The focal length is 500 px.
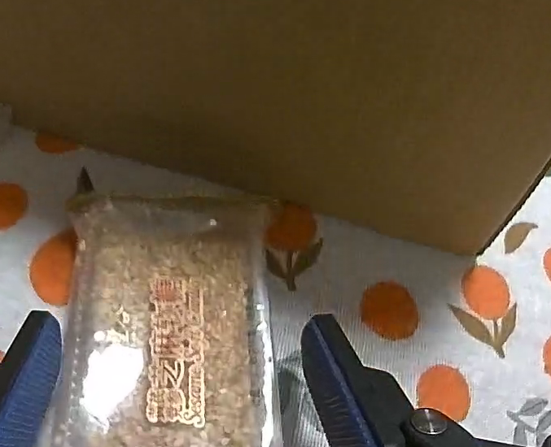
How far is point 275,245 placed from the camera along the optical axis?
0.533 feet

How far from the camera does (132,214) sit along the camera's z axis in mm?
133

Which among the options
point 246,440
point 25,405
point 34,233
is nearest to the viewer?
point 25,405

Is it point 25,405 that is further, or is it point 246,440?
point 246,440

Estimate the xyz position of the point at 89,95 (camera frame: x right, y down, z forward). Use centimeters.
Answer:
(-5.9, -4.2, 15.1)

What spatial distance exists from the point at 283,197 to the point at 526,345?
100mm

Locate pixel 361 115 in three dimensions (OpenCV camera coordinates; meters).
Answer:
(0.024, -0.029, 0.132)

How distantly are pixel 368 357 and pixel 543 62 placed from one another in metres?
0.09

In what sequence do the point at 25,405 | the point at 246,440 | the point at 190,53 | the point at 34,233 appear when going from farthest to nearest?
the point at 34,233 > the point at 190,53 > the point at 246,440 > the point at 25,405

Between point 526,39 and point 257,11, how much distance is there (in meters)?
0.07

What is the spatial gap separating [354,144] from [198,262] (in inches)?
2.20

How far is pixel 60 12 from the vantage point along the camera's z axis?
124mm

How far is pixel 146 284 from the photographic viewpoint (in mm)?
119

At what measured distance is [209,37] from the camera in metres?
0.12

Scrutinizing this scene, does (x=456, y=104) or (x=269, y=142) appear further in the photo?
(x=269, y=142)

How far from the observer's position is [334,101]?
13.1cm

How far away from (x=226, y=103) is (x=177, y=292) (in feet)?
0.19

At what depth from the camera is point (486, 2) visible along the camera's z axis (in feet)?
0.32

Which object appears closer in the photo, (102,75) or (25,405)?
(25,405)

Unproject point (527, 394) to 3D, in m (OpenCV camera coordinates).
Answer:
(0.085, 0.056, 0.143)

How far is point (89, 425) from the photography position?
0.10 m

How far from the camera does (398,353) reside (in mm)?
146

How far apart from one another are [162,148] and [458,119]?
0.314ft
